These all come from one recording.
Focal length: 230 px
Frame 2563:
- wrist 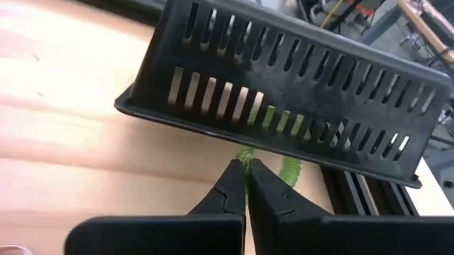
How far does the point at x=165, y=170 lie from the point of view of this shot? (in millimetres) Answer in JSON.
{"estimate_mm": 138}
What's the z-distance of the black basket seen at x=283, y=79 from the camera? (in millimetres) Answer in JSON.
{"estimate_mm": 102}
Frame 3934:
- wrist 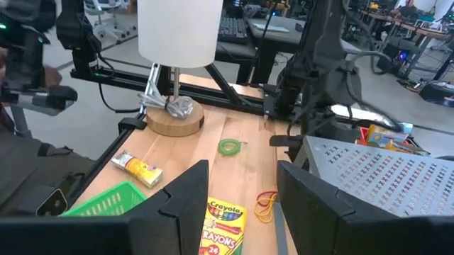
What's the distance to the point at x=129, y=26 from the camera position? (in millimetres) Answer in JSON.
{"estimate_mm": 3875}
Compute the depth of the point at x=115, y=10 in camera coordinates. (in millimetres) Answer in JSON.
{"estimate_mm": 3705}
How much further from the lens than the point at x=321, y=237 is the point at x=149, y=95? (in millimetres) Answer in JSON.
{"estimate_mm": 479}
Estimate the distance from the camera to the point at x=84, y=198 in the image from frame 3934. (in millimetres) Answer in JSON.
{"estimate_mm": 368}
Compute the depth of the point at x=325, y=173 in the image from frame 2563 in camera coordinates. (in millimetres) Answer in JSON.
{"estimate_mm": 193}
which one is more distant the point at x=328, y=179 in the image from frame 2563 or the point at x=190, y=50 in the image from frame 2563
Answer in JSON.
{"estimate": "point at x=328, y=179 in the image from frame 2563"}
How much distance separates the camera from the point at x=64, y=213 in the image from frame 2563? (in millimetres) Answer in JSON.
{"estimate_mm": 106}
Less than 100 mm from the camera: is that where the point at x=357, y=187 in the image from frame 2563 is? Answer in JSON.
{"estimate": false}
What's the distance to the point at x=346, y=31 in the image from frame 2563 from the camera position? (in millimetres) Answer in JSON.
{"estimate_mm": 2497}
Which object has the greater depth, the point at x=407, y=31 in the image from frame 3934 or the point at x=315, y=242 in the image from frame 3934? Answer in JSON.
{"estimate": "point at x=407, y=31 in the image from frame 3934"}
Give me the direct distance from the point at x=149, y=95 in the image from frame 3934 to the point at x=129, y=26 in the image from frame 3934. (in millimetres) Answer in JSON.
{"estimate_mm": 3985}
